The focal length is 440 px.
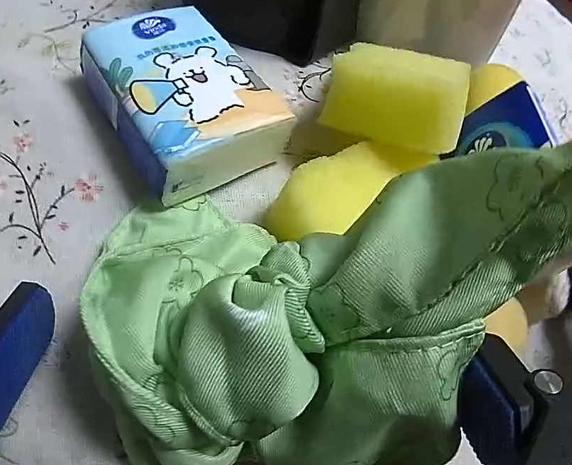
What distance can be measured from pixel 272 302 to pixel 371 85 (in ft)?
0.31

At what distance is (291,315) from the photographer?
0.262 ft

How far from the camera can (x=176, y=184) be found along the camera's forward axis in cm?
13.1

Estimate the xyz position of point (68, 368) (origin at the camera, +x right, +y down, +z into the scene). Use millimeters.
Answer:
(-60, 41, 109)

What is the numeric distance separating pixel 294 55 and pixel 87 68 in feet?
0.33

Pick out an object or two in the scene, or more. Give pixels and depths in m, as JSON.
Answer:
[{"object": "cartoon bear", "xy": [185, 101], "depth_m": 0.132}]

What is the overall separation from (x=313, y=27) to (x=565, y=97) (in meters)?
0.23

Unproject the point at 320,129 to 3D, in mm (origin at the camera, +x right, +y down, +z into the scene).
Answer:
(15, -43, 181)

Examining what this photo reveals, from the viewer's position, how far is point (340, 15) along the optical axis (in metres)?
0.19

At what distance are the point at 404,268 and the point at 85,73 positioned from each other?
0.14m

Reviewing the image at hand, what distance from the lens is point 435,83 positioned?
0.470 ft

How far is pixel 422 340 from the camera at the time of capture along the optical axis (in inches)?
3.12

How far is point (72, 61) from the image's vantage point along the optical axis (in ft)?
0.52

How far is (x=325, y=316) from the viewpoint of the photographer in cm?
8.4

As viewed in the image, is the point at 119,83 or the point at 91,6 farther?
the point at 91,6

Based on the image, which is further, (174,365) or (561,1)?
(561,1)

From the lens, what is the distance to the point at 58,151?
13.9 cm

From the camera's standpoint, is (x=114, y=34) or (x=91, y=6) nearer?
(x=114, y=34)
